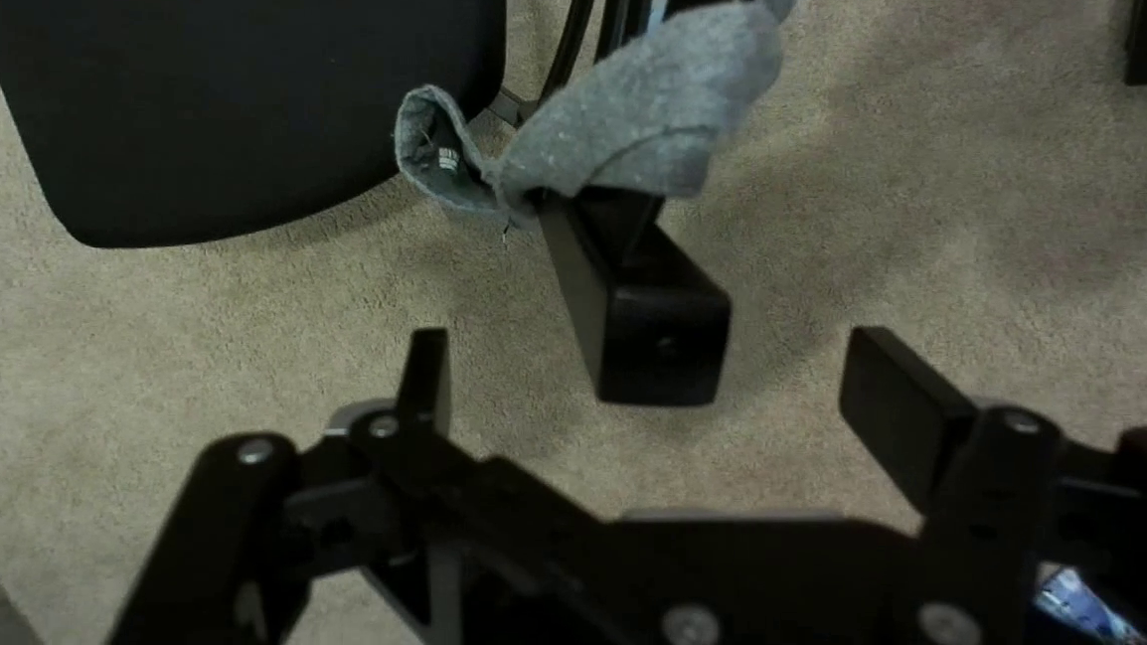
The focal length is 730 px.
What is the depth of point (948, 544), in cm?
8.2
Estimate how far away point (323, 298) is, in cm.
115.6
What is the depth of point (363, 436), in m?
0.112
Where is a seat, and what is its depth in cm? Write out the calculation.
Pixel: (213, 55)
Opposite edges: (2, 88), (498, 88)
Span in pixels = 498 - 2 = 496 px
Real span ≈ 40.2 cm
Distance from the camera = focal length · real span / span in pixels = 730 · 40.2 / 496 = 59.2 cm
